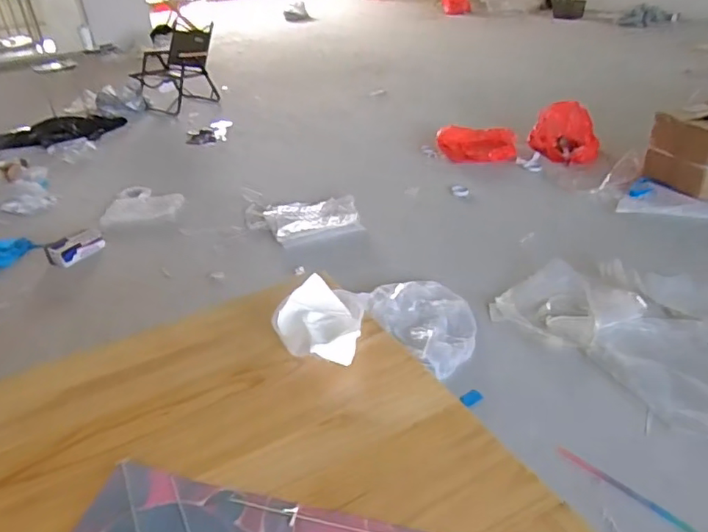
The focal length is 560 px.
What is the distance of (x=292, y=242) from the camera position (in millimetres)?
2152

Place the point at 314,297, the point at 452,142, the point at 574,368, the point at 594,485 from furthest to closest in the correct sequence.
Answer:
the point at 452,142 > the point at 574,368 > the point at 594,485 > the point at 314,297

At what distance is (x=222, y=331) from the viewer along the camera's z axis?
3.222ft

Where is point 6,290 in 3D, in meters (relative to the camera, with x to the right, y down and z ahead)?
(-1.283, 0.091, 2.085)

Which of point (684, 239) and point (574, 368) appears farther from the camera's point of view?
point (684, 239)

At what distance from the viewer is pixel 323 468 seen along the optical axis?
2.475ft

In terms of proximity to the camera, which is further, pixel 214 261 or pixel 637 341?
pixel 214 261

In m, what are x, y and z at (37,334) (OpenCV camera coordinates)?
(-1.058, 0.229, 1.883)

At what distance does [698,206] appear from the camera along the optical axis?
1.971 metres

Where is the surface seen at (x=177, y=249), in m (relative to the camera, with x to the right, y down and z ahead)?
(-0.690, -0.065, 2.204)

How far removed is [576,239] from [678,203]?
385 mm

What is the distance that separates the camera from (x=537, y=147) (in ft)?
8.453

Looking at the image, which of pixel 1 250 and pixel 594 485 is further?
pixel 1 250

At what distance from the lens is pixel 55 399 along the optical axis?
889 millimetres

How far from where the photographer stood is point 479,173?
8.182ft

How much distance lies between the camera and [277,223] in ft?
7.488

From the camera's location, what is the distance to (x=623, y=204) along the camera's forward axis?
2.111 meters

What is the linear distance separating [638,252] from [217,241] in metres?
1.521

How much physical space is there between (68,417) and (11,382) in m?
0.148

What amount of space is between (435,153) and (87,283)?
1.643 m

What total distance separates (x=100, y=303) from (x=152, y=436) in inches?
53.85

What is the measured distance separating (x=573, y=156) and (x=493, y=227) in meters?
0.592

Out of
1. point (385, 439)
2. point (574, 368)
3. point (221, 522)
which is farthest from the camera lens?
point (574, 368)
